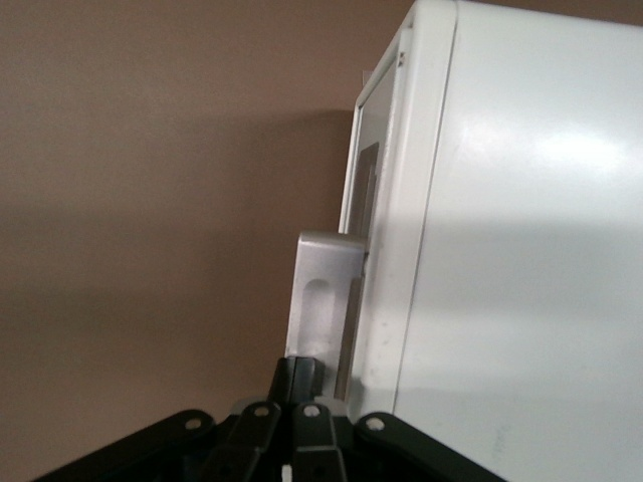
(1) Please identify which of the spot at pixel column 591, row 144 and the spot at pixel column 284, row 261 is nearest the camera.
Solution: the spot at pixel column 591, row 144
(2) Roughly how far is the spot at pixel column 397, row 335 from the spot at pixel column 353, row 394 in the actual scene? Roughly is fine.
Solution: 3 centimetres
(3) What depth would a depth sensor at the camera report for the spot at pixel column 377, row 387? Roughly is fine.
Solution: 13 centimetres
